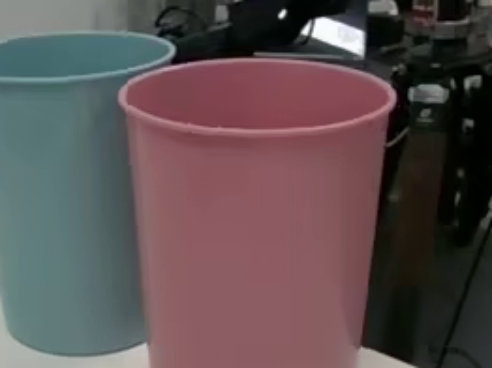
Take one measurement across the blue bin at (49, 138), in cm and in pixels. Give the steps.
Real size ~ 26.4 cm
Opposite edges: (63, 34), (63, 353)
Size in the image = 353 - 34 = 319 px
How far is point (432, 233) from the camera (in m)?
0.86
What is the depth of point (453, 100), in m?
0.85
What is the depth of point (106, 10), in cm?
204.7
